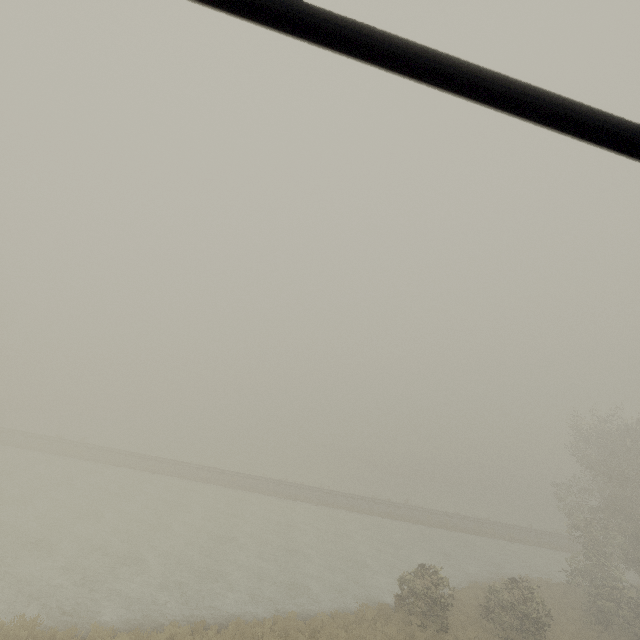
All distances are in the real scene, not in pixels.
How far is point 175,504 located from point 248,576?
13267 millimetres

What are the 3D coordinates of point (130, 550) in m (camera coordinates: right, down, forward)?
(-12.06, 14.67, 20.36)

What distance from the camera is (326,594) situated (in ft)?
64.6

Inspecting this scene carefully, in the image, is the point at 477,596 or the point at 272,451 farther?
the point at 272,451

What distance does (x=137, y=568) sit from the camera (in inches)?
732

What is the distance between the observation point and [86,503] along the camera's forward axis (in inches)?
1032

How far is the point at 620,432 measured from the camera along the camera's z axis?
24.4 meters

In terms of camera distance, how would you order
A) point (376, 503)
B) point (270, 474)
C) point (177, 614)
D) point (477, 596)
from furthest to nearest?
point (270, 474), point (376, 503), point (477, 596), point (177, 614)

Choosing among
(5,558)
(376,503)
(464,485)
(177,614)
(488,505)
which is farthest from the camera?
(464,485)

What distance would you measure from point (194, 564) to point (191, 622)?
5.81 metres

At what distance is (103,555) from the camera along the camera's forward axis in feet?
63.1

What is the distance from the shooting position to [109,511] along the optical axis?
2553 centimetres

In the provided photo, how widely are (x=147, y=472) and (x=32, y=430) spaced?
23546mm

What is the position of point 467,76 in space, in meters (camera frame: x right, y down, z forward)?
(0.32, -0.54, 0.71)

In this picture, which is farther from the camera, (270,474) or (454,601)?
(270,474)

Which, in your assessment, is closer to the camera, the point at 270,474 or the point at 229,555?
the point at 229,555
